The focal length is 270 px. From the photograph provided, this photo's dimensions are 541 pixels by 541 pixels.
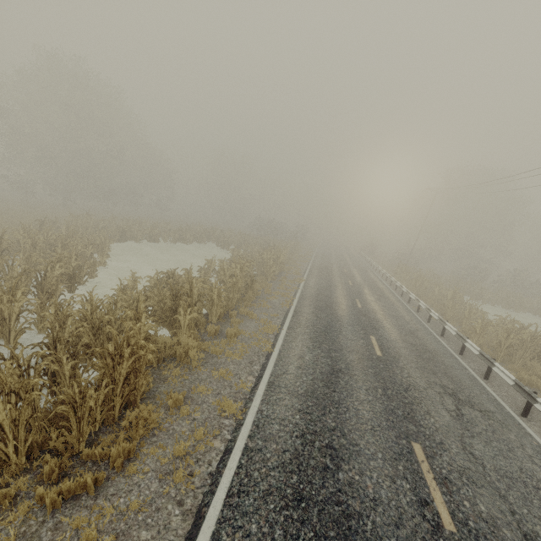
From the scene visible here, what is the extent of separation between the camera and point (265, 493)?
173 inches

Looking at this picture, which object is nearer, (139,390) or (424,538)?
(424,538)

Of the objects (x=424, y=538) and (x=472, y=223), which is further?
(x=472, y=223)

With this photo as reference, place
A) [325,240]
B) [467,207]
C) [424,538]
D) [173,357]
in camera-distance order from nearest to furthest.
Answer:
[424,538] → [173,357] → [467,207] → [325,240]

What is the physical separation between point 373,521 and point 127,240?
2486 centimetres

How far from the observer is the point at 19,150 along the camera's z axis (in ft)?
98.7

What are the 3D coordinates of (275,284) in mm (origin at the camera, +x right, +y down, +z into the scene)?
(372, 945, 18328)

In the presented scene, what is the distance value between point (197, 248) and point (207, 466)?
1043 inches

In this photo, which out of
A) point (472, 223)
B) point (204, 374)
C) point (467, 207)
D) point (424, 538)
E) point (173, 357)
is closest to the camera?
point (424, 538)

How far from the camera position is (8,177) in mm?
32094

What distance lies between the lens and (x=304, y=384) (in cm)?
746

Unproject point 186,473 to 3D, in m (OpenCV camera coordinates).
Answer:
(-1.40, 3.38, 4.50)

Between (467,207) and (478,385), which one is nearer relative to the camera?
(478,385)

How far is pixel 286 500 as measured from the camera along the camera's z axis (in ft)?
14.2

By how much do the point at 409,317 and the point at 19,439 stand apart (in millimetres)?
16631

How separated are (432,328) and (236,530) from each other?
14.7m

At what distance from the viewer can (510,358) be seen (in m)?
12.6

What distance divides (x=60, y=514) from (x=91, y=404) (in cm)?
139

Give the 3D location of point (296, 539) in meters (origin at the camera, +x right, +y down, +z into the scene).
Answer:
(0.36, 3.80, 3.82)

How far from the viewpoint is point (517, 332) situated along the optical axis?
41.2ft
